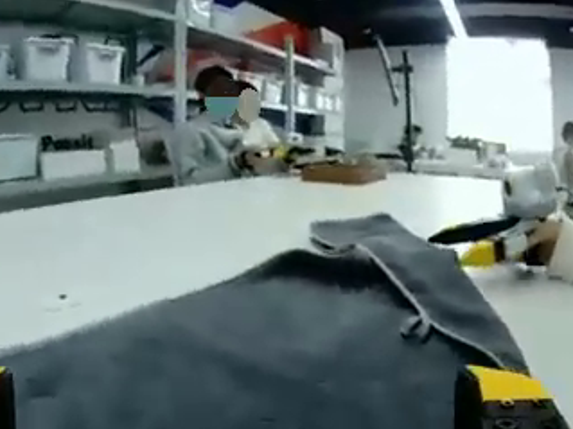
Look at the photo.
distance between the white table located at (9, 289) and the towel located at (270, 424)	0.33 meters
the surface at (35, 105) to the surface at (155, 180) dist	1.16 meters
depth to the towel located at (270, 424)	0.19 meters
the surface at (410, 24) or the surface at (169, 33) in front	the surface at (169, 33)
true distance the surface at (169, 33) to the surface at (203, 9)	0.34 meters
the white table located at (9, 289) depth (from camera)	0.33 meters
